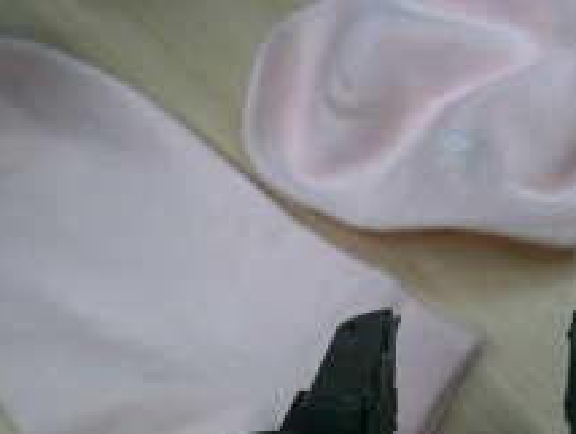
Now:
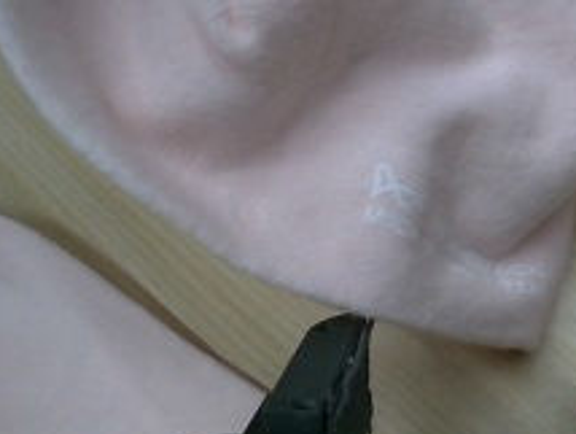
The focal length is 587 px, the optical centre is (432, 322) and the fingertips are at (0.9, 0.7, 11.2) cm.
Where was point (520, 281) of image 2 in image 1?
[570, 198]
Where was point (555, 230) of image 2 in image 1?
out of view
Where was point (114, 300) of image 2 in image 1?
[212, 161]
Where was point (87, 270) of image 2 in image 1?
[190, 136]
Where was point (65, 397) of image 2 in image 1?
[166, 247]
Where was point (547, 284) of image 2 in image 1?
out of view
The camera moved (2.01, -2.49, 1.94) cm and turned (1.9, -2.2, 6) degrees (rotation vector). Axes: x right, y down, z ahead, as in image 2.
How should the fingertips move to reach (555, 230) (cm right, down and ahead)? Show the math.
Match in image 1: out of view, so can't triangulate
Depth ≈ 11.7 cm
Right of the camera = (x − centre x) × depth ÷ focal length = (555 − 432) × 11.7 ÷ 587 = 2.5 cm
Down from the camera = (y − centre y) × depth ÷ focal length = (230 − 322) × 11.7 ÷ 587 = -1.8 cm
From the fingertips = (right, down, depth) − fingertips = (2.5, -1.8, 11.7) − (0.9, 0.7, 11.2) = (1.6, -2.5, 0.5) cm
If I closed now, would that point be between the fingertips? no
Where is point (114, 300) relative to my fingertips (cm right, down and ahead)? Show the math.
Match in image 1: (212, 161)
Lens distortion: small
Corrected for the turn = (212, 161) rotated by (-1.9, 2.2, -6) degrees = (225, 206)
Parallax in x = 225 − 114 = 111 px
Pixels from centre = 225 − 432 = -207 px
Depth = (focal length × move right − pixels from centre × move ahead) ÷ parallax = (587 × 2.01 − (-207) × 1.94) ÷ 111 = (1179.87 − (-401.58)) ÷ 111 = 1581.45 ÷ 111 = 14.2 cm
Right of the camera = (x − centre x) × depth ÷ focal length = (114 − 432) × 14.2 ÷ 587 = -7.7 cm
Down from the camera = (y − centre y) × depth ÷ focal length = (300 − 322) × 14.2 ÷ 587 = -0.5 cm
From the fingertips = (right, down, depth) − fingertips = (-7.7, -0.5, 14.2) − (0.9, 0.7, 11.2) = (-8.6, -1.2, 3.0) cm
If I closed now, would that point be between the fingertips? no
